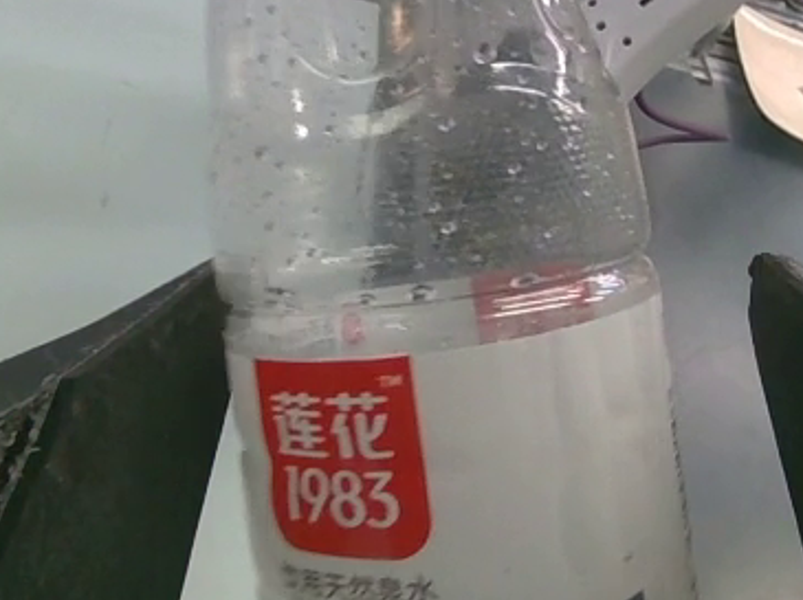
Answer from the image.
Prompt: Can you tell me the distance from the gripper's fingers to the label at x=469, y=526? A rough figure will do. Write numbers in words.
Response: five centimetres

